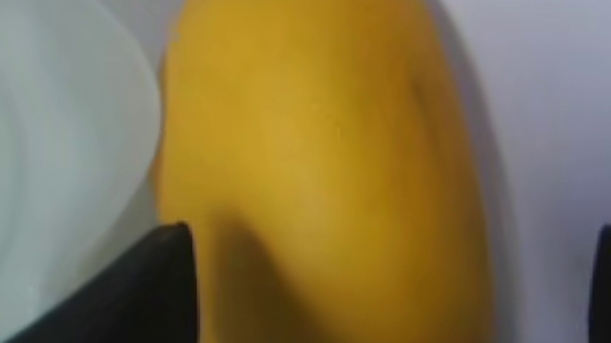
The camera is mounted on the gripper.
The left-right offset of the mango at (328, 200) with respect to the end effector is 0.01 meters left.
